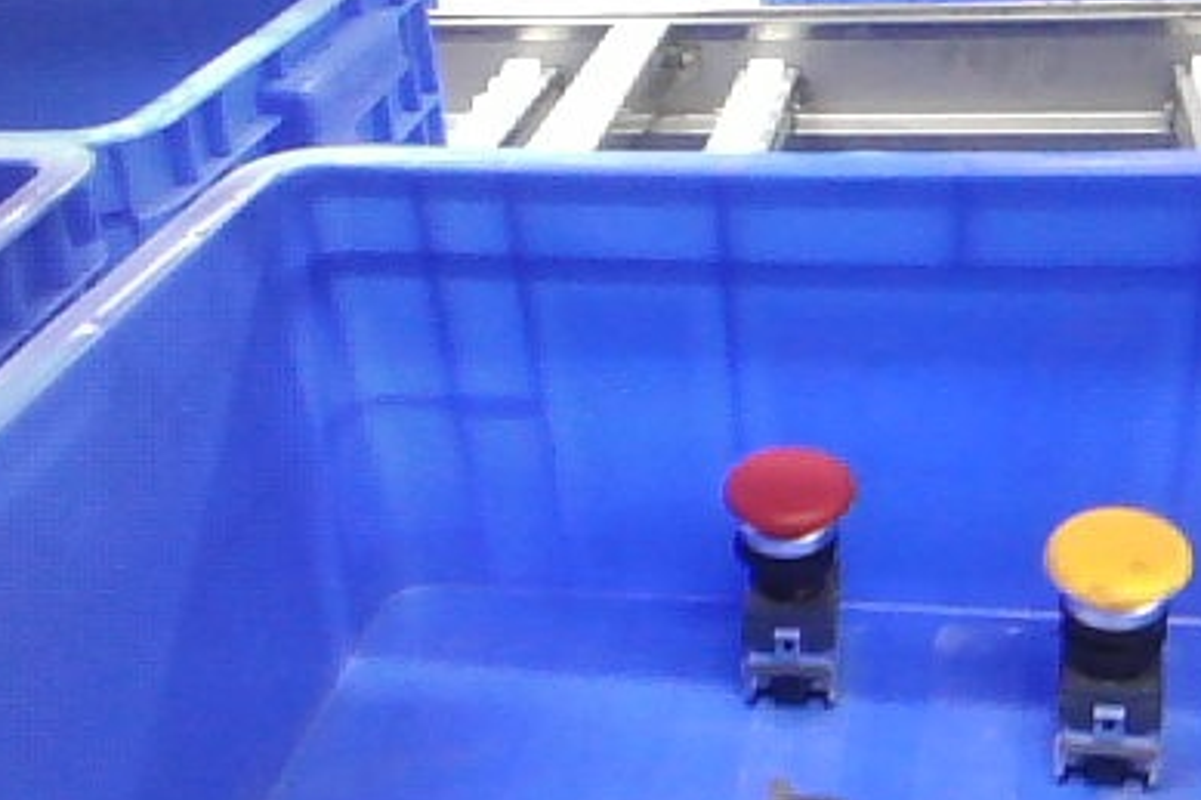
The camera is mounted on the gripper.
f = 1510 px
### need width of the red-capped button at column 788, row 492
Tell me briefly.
Approximately 0.036 m.

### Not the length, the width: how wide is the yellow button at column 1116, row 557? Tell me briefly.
Probably around 0.036 m.

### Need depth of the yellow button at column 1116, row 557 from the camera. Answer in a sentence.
That's 0.388 m.

